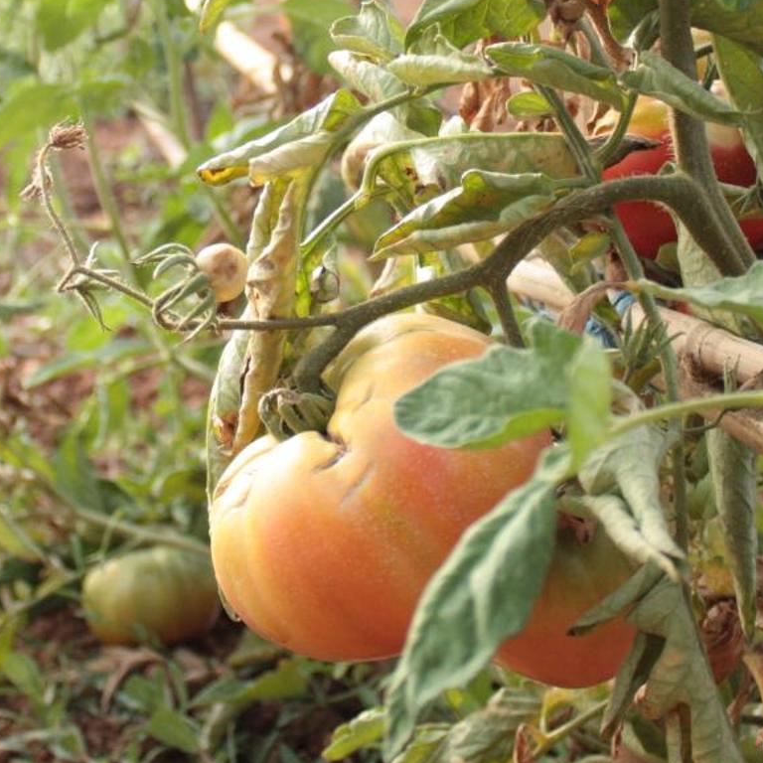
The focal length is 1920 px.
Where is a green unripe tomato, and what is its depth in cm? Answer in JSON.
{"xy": [150, 595], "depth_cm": 89.8}
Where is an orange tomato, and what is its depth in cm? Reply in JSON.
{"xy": [392, 522], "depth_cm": 44.8}
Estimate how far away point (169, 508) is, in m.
0.981
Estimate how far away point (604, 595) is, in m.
0.464
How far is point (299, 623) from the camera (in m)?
0.464
